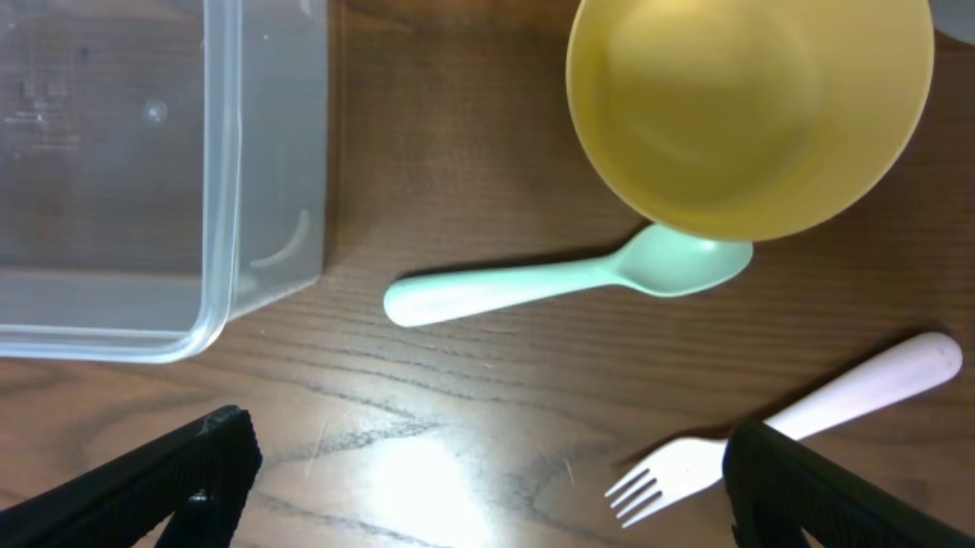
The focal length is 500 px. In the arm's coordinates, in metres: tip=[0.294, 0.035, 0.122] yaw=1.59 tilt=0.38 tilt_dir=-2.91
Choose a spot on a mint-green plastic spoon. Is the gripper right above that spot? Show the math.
Mint-green plastic spoon: at (668, 265)
Where the gripper would land: (509, 331)
Gap right in the image: about 0.069 m
Gap up in the image: about 0.032 m
Image right, in the arm's axes = (cos(yaw), sin(yaw)) = (cos(1.59), sin(1.59)) = (-0.019, 1.000)
Image up, in the arm's axes = (-sin(yaw), cos(yaw)) = (-1.000, -0.019)
Move = gap right * image right + gap up * image up = 0.069 * (-0.019, 1.000) + 0.032 * (-1.000, -0.019) = (-0.033, 0.068) m
New position = tip + move = (0.294, 0.035) + (-0.033, 0.068) = (0.261, 0.103) m
Length of the move = sqrt((-0.033)^2 + 0.068^2) = 0.076 m
Lined up (within 0.02 m)? 0.076 >= 0.02, so no
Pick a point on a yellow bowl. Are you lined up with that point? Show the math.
Yellow bowl: at (747, 99)
Where the gripper would land: (509, 331)
Gap right in the image: about 0.101 m
Gap up in the image: about 0.102 m
Image right, in the arm's axes = (cos(yaw), sin(yaw)) = (cos(1.59), sin(1.59)) = (-0.019, 1.000)
Image up, in the arm's axes = (-sin(yaw), cos(yaw)) = (-1.000, -0.019)
Move = gap right * image right + gap up * image up = 0.101 * (-0.019, 1.000) + 0.102 * (-1.000, -0.019) = (-0.104, 0.099) m
New position = tip + move = (0.294, 0.035) + (-0.104, 0.099) = (0.190, 0.134) m
Length of the move = sqrt((-0.104)^2 + 0.099^2) = 0.144 m
Lined up (within 0.02 m)? 0.144 >= 0.02, so no
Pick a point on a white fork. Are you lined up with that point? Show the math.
White fork: at (678, 471)
Where the gripper would land: (509, 331)
Gap right in the image: about 0.078 m
Gap up in the image: about -0.062 m
Image right, in the arm's axes = (cos(yaw), sin(yaw)) = (cos(1.59), sin(1.59)) = (-0.019, 1.000)
Image up, in the arm's axes = (-sin(yaw), cos(yaw)) = (-1.000, -0.019)
Move = gap right * image right + gap up * image up = 0.078 * (-0.019, 1.000) + (-0.062) * (-1.000, -0.019) = (0.061, 0.079) m
New position = tip + move = (0.294, 0.035) + (0.061, 0.079) = (0.355, 0.114) m
Length of the move = sqrt(0.061^2 + 0.079^2) = 0.100 m
Lined up (within 0.02 m)? 0.100 >= 0.02, so no
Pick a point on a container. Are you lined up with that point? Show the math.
Container: at (163, 99)
Where the gripper would land: (509, 331)
Gap right in the image: about -0.166 m
Gap up in the image: about 0.109 m
Image right, in the arm's axes = (cos(yaw), sin(yaw)) = (cos(1.59), sin(1.59)) = (-0.019, 1.000)
Image up, in the arm's axes = (-sin(yaw), cos(yaw)) = (-1.000, -0.019)
Move = gap right * image right + gap up * image up = -0.166 * (-0.019, 1.000) + 0.109 * (-1.000, -0.019) = (-0.106, -0.168) m
New position = tip + move = (0.294, 0.035) + (-0.106, -0.168) = (0.188, -0.133) m
Length of the move = sqrt((-0.106)^2 + (-0.168)^2) = 0.199 m
Lined up (within 0.02 m)? 0.199 >= 0.02, so no
